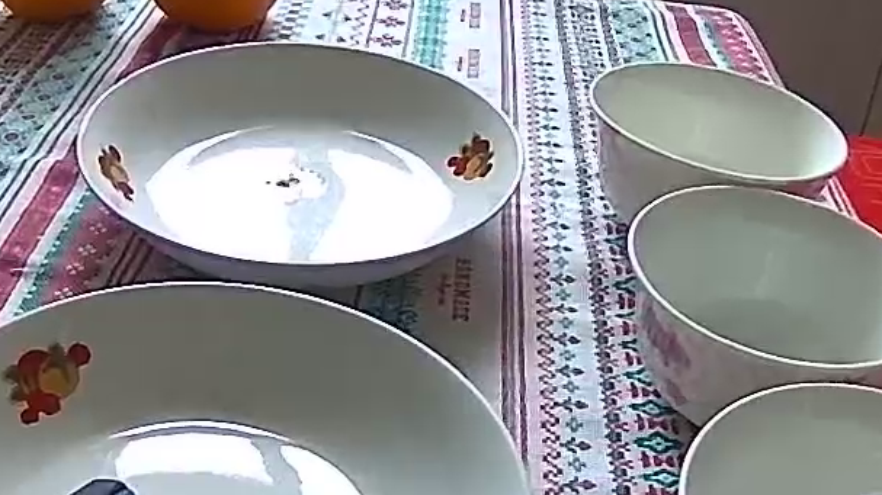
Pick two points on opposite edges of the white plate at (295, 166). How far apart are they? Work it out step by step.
Actual size: about 18.0 cm
Opposite edges: (77, 150), (517, 179)
Apparent size = sqrt((517 - 77)^2 + (179 - 150)^2) = 441 px
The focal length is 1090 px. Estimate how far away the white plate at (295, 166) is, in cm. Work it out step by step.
Depth = focal length * actual size / apparent size = 1090 * 18.0 / 441 = 44.5 cm
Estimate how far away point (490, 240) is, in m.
0.451
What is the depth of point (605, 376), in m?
0.385
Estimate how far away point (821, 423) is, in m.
0.302
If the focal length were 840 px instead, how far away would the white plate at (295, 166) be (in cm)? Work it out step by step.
Depth = focal length * actual size / apparent size = 840 * 18.0 / 441 = 34.3 cm
